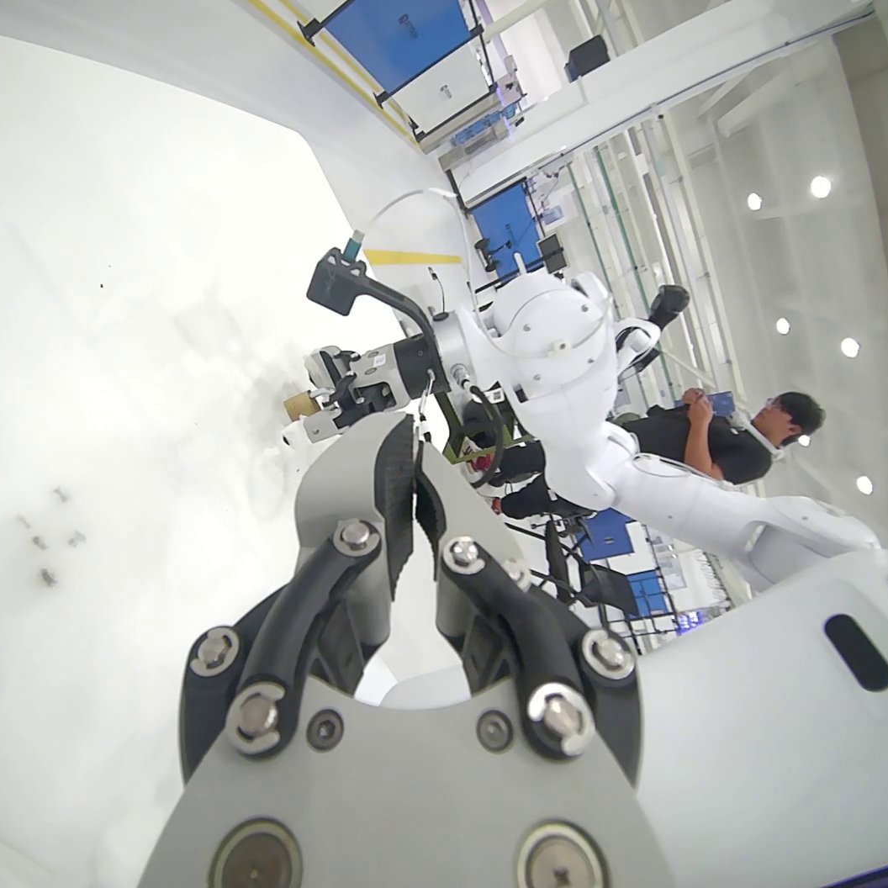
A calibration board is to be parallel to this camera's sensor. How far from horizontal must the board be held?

70°.

